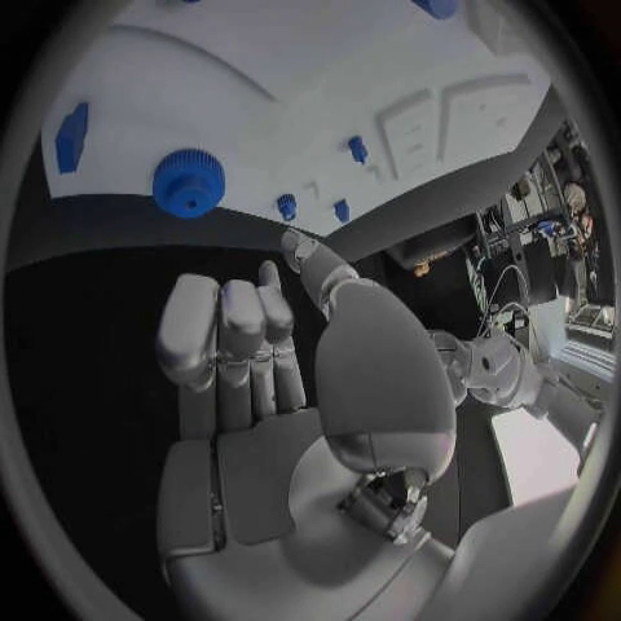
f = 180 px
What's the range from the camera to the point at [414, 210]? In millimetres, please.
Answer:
around 309 mm
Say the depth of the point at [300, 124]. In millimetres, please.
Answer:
around 102 mm
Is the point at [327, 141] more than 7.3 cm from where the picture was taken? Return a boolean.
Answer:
true
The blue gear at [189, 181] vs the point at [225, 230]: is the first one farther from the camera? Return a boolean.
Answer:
false
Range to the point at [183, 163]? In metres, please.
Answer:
around 0.083 m
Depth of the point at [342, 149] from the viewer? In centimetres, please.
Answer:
around 13.4 cm
